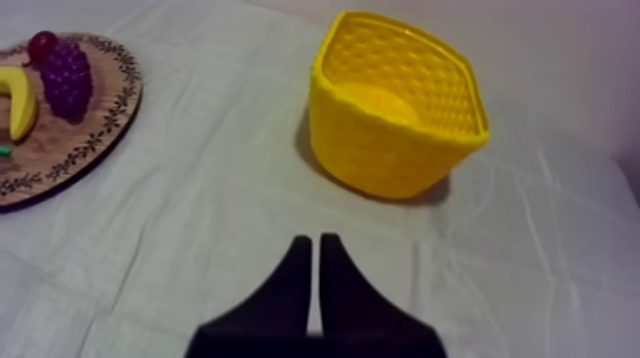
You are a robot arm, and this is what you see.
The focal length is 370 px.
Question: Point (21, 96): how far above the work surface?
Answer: Its height is 0.031 metres.

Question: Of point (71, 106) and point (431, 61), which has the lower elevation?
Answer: It's point (71, 106).

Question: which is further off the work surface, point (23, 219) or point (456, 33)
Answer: Point (456, 33) is higher.

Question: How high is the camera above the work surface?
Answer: It's 0.278 metres up.

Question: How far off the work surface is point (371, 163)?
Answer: Its height is 0.050 metres.

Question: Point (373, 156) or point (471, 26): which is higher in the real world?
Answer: Point (471, 26) is higher.

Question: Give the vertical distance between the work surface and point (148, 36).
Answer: It's 0.000 metres up.

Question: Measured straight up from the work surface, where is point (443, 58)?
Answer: It's 0.089 metres up.

